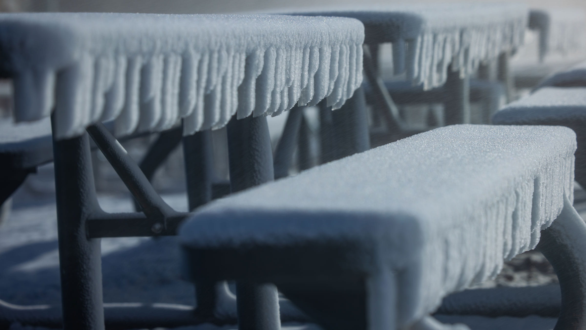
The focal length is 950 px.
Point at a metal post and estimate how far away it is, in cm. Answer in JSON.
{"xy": [75, 235], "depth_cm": 170.9}
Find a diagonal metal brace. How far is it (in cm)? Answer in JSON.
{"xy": [132, 178], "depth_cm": 173.3}
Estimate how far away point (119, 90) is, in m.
1.135
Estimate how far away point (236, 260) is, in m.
0.984
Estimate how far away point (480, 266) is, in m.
1.098
